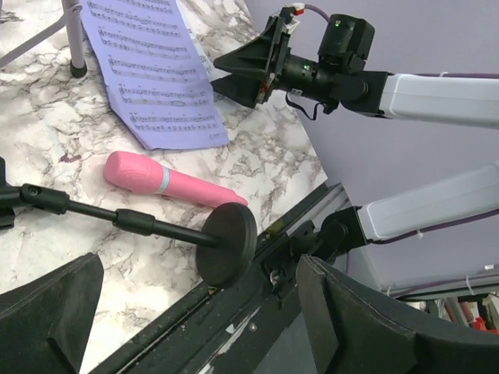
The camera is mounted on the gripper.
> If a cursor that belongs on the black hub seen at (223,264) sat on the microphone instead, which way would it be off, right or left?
left
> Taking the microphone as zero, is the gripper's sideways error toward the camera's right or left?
right
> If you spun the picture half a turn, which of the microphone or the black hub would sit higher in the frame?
the black hub
